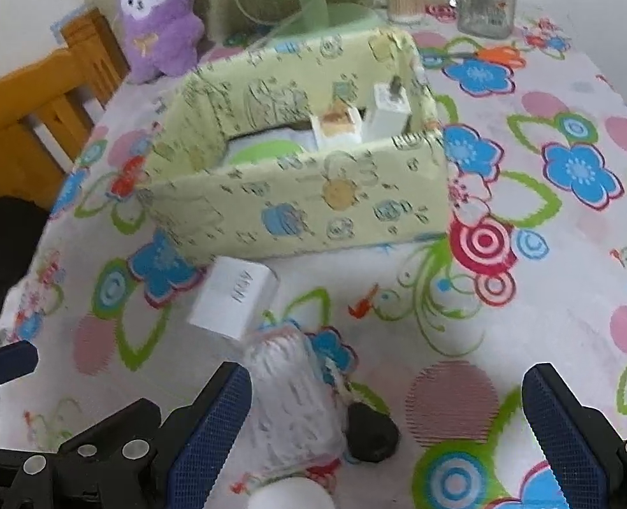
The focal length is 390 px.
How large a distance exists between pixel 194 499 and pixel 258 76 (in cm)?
31.9

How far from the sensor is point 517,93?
1.156 ft

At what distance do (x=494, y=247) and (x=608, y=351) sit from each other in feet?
0.374

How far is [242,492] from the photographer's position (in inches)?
8.33

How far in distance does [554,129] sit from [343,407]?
31.9 cm

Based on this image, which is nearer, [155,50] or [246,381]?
[246,381]

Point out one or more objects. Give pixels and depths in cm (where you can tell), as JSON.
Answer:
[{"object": "purple plush toy", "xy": [157, 12], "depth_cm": 44.3}, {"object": "wooden chair", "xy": [7, 127]}]

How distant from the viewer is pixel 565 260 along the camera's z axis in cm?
24.3

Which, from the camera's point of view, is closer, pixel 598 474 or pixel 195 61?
pixel 598 474

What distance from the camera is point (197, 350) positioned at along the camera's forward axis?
27.3cm

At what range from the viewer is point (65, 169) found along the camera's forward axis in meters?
0.773

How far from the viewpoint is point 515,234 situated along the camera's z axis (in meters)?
0.264

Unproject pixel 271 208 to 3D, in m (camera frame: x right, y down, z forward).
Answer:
(-0.027, -0.028, 0.243)

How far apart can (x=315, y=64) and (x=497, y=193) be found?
188 mm

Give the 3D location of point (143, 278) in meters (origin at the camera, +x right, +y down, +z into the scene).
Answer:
(-0.151, 0.020, 0.321)

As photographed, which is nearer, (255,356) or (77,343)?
(255,356)

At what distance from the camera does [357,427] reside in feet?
0.708

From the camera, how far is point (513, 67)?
38.3 cm
